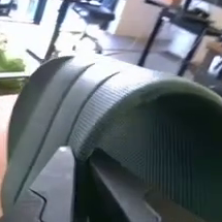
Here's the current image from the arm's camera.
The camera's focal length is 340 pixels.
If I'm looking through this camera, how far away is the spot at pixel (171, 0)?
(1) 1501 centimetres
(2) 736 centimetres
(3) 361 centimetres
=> (3) 361 centimetres
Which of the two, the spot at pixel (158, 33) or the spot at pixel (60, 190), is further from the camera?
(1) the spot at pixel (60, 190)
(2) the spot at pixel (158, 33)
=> (2) the spot at pixel (158, 33)
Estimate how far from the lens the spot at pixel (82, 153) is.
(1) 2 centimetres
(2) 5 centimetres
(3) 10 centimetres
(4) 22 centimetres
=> (3) 10 centimetres
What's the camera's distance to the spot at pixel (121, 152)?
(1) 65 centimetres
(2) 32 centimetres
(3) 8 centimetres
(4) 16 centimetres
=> (4) 16 centimetres
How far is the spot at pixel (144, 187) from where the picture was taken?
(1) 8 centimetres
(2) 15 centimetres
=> (1) 8 centimetres
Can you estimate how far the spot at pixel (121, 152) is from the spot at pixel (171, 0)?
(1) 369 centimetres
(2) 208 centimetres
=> (1) 369 centimetres
